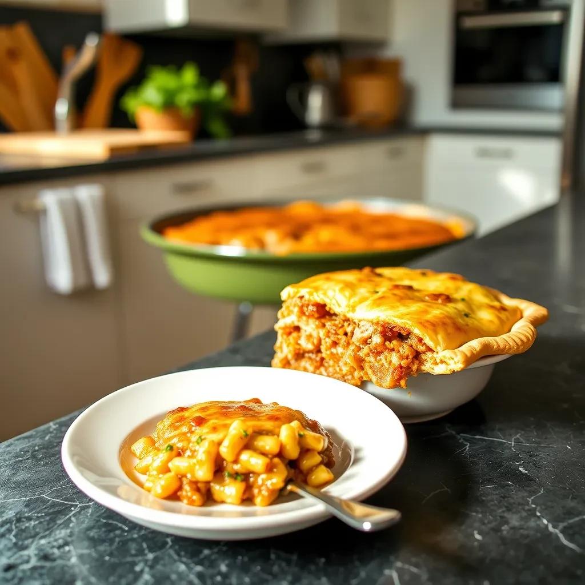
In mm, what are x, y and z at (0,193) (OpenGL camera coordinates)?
(-838, 284, -2074)

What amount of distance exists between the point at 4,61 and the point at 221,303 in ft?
4.16

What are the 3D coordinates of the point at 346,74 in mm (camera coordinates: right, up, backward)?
(338, 1365, -4527)

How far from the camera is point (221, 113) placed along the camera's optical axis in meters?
3.32

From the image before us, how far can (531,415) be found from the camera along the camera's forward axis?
715 millimetres

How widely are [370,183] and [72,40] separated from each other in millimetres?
1574

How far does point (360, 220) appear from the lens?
169 centimetres

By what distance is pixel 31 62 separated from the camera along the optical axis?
9.55ft

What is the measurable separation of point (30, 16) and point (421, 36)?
2402 mm

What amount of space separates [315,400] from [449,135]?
3.64 m

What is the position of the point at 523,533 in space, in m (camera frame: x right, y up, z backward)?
(0.16, -0.17, -0.51)

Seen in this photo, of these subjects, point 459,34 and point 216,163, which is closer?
point 216,163

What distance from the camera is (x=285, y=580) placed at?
0.46m

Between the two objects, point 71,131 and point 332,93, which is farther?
point 332,93

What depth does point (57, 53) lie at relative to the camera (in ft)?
9.95

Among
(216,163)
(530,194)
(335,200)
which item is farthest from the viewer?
(530,194)

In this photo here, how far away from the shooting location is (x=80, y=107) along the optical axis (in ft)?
10.4

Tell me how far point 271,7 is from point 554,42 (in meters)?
1.52

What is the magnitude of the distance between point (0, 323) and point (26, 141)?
82 centimetres

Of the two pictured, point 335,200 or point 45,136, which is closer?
point 335,200

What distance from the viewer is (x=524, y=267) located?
1275mm

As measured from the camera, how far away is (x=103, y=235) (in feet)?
7.54

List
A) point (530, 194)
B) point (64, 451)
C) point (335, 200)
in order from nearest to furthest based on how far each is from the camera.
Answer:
point (64, 451) < point (335, 200) < point (530, 194)
